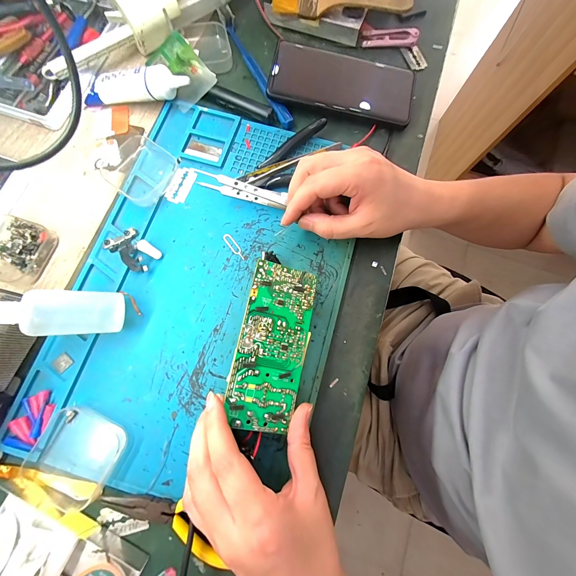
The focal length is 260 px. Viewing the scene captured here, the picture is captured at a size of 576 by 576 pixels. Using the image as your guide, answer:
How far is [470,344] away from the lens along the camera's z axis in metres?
0.30

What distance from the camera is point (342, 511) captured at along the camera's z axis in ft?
2.83

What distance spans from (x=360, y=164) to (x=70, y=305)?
258 millimetres

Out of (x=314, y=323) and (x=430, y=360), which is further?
(x=430, y=360)

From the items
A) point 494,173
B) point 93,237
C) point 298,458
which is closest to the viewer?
point 298,458

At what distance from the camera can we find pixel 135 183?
0.27m

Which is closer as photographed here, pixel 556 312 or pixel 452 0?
pixel 556 312

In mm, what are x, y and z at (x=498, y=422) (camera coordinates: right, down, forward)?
(198, 127, 244)

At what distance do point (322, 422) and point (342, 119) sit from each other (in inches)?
12.68

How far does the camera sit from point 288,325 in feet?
0.72

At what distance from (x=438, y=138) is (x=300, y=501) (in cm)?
140.8

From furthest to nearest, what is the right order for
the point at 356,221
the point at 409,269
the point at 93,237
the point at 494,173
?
1. the point at 494,173
2. the point at 409,269
3. the point at 93,237
4. the point at 356,221

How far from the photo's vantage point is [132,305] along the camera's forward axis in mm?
247

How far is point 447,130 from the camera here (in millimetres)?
1094

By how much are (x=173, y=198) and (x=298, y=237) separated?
0.14 m

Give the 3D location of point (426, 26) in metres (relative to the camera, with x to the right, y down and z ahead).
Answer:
(0.177, -0.334, 0.331)

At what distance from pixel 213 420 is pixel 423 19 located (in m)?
0.52

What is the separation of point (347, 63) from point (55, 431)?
0.47 m

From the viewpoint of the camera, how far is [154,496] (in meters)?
0.21

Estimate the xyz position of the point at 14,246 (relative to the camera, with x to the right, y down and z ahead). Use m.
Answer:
(-0.256, -0.039, 0.242)

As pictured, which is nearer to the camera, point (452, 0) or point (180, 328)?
point (180, 328)

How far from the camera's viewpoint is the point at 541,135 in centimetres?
105.0

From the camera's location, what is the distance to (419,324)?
0.44 meters
